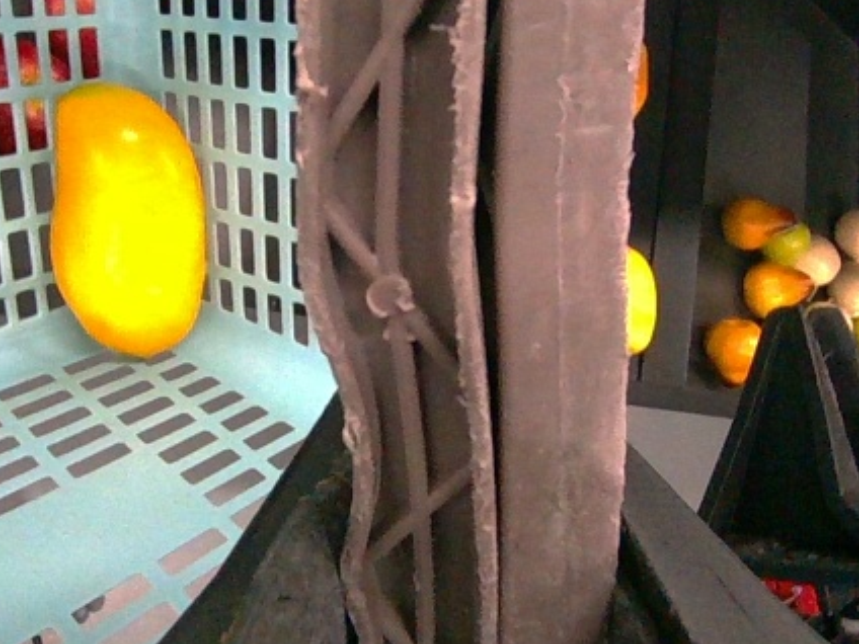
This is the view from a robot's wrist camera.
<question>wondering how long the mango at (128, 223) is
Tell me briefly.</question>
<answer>4.5 in end to end.</answer>
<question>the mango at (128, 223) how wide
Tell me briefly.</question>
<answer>My estimate is 2.4 in.</answer>
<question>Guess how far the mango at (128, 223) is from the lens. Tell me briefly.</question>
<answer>The depth is 12.7 in.</answer>
